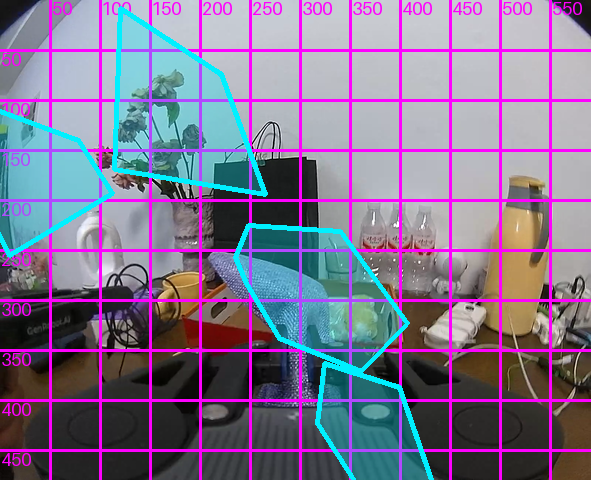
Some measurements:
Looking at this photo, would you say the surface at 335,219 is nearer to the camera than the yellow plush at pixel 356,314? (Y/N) N
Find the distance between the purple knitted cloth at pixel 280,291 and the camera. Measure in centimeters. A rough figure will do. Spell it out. fifteen centimetres
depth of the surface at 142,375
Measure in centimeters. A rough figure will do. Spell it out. seven centimetres
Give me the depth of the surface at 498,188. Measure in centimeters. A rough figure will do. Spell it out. fifty-five centimetres
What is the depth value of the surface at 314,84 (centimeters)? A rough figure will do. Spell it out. sixty centimetres
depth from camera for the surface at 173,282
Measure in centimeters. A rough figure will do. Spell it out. fifty-eight centimetres
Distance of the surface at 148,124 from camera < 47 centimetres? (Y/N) N
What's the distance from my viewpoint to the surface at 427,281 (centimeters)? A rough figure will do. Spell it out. sixty-five centimetres
